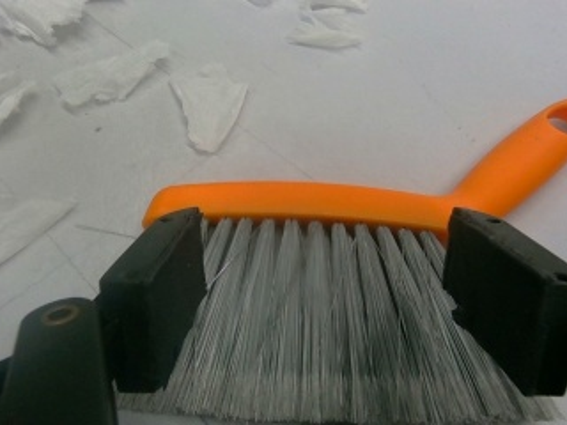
depth reading for pixel (509,52) ... 22 centimeters
depth to the brush at (312,266) ... 11 centimeters
line length the brush at (312,266) to pixel (527,169) ... 11 centimeters
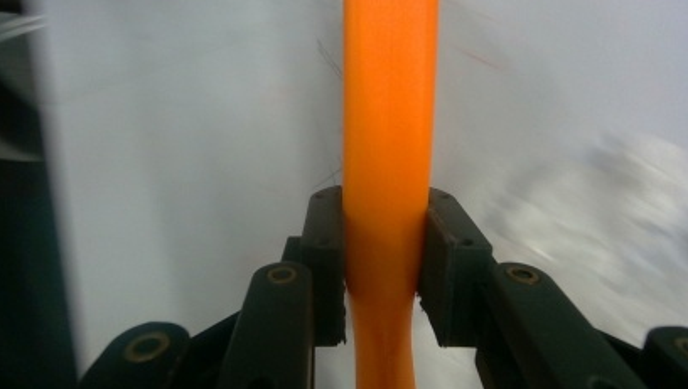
depth reading for the orange brush handle at (387,122) ... 8 centimeters
depth to pixel (90,199) ... 18 centimeters
line length pixel (341,243) to the orange brush handle at (387,122) ... 3 centimeters
